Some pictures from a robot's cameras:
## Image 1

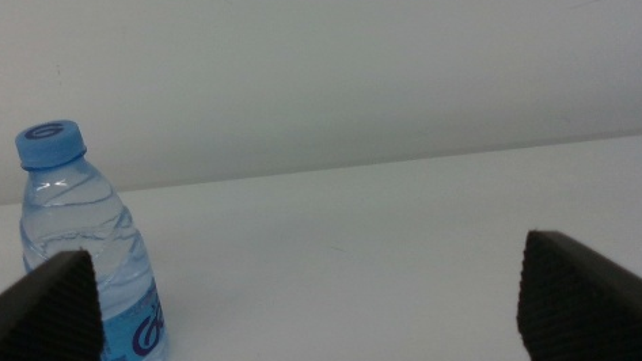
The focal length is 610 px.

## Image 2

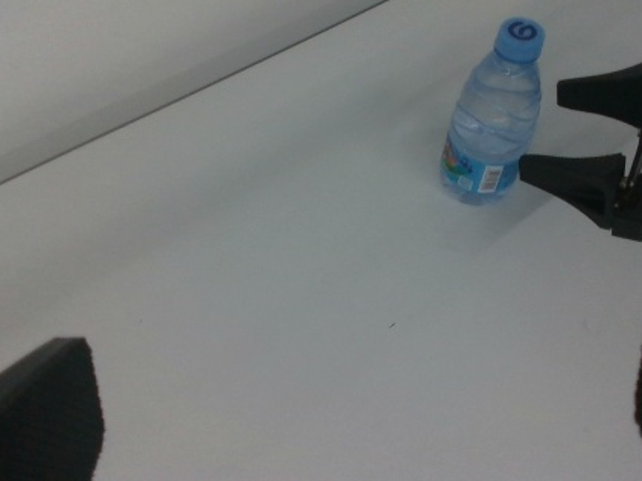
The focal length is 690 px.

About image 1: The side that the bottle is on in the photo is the left.
